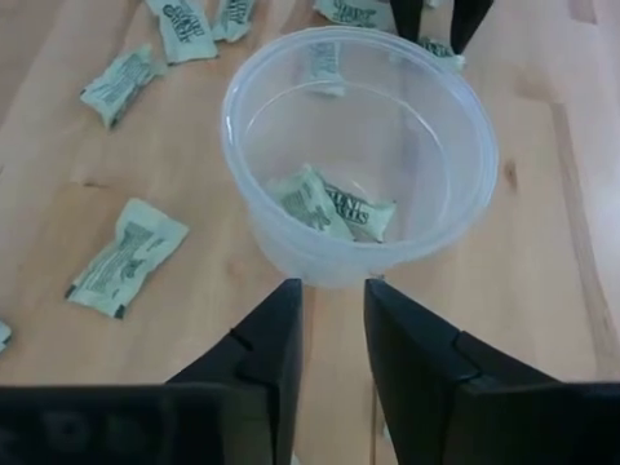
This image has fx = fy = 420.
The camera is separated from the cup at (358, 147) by 0.226 m.
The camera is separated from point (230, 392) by 0.038 m.
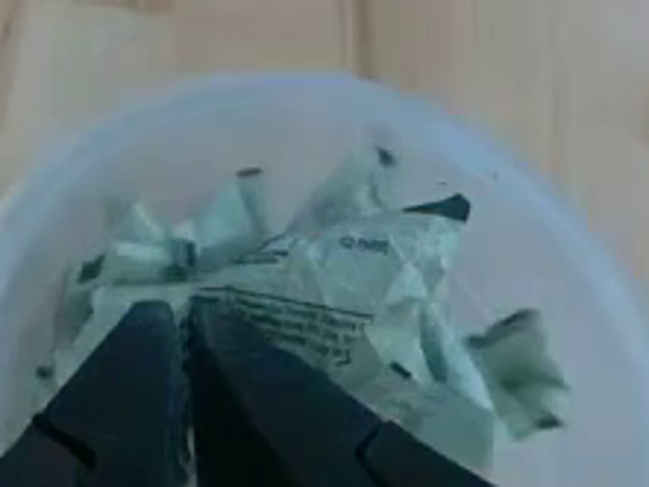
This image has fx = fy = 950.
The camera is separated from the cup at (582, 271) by 0.162 m.
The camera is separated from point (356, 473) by 0.070 m.
